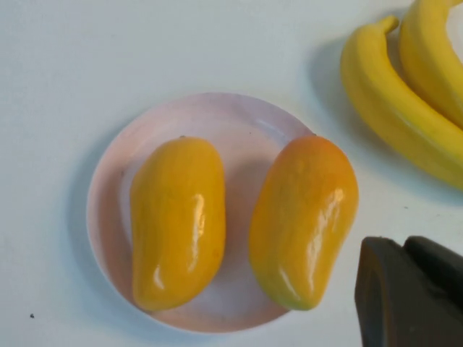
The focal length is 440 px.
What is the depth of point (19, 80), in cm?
37.6
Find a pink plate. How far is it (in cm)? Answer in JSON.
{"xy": [248, 129], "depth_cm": 35.8}
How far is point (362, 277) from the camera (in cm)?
10.8
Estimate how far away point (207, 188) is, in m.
0.285
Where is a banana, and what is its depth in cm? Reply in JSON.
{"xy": [398, 115], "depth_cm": 32.2}
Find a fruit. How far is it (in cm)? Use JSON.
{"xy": [307, 202], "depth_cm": 26.1}
